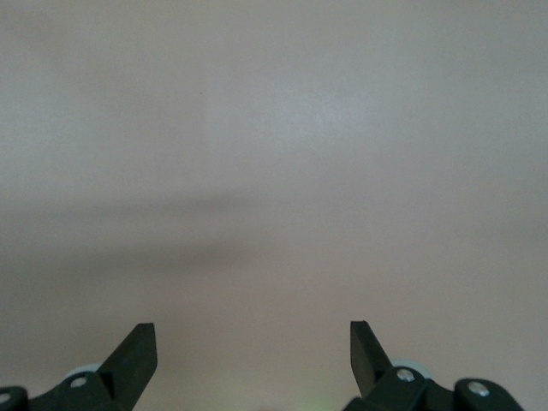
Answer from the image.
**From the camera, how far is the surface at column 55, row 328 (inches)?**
25.1 in.

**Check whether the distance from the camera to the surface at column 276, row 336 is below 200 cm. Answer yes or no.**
Yes.

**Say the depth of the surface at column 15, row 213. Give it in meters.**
0.593 m.

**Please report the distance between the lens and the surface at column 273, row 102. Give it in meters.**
0.582 m.

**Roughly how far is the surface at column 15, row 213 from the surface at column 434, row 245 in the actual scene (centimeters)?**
78.1 cm.

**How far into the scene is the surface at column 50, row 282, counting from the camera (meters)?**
0.620 m.

